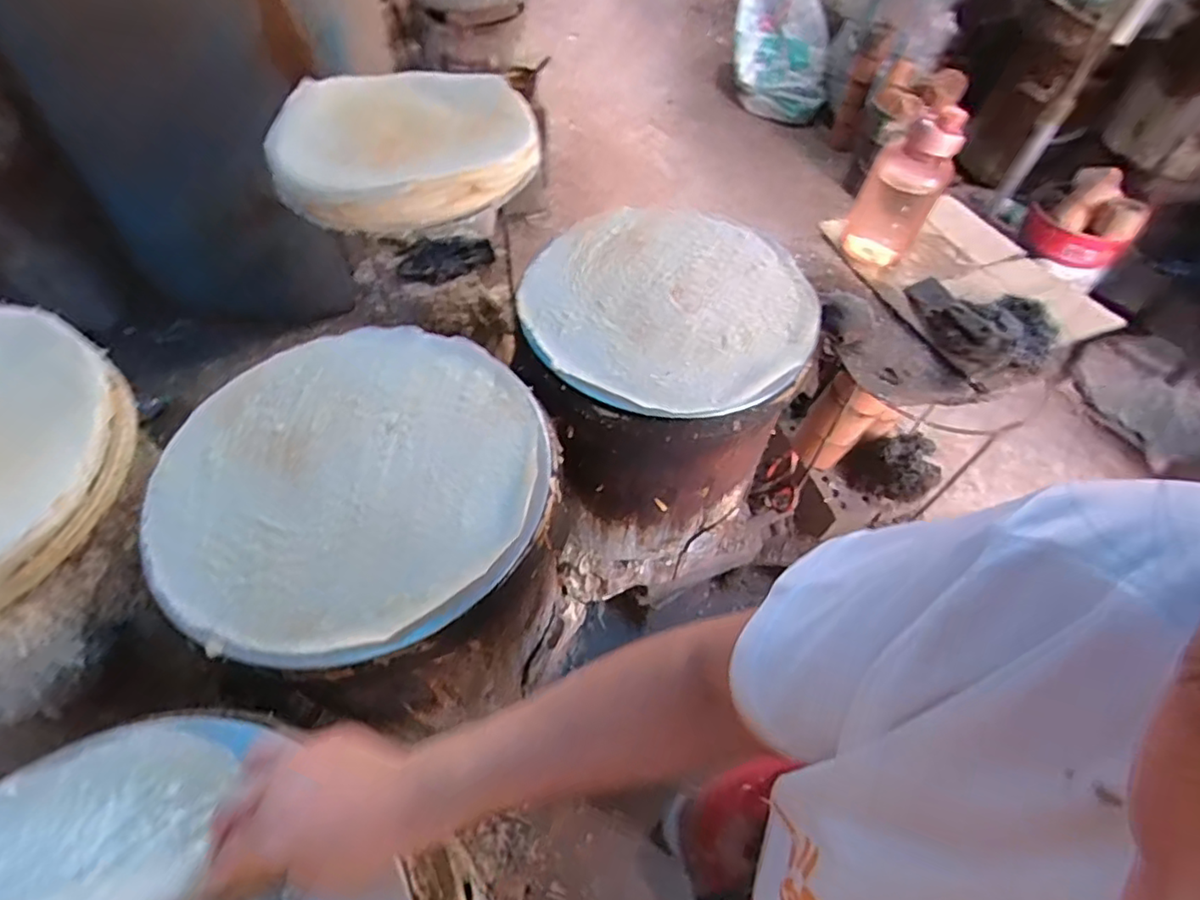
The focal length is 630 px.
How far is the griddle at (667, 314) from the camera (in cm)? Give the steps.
Edges: (517, 312), (820, 312)
Real span ≈ 38.0 cm
Span in the image = 820 - 517 = 303 px
Distance = focal length · real span / span in the image = 630 · 38.0 / 303 = 79.0 cm
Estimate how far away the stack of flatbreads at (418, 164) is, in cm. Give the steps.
Edges: (266, 164), (540, 145)
Real span ≈ 40.4 cm
Span in the image = √((540 - 266)² + (164 - 145)²) = 275 px
Distance = focal length · real span / span in the image = 630 · 40.4 / 275 = 92.6 cm
